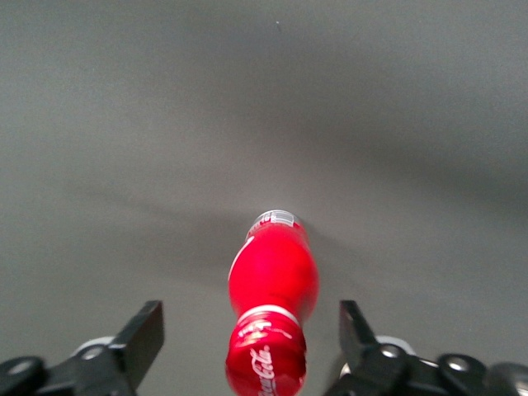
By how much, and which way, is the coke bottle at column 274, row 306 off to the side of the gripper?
About 12 mm to the right.
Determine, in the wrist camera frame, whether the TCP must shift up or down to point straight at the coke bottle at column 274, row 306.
The gripper should go up.
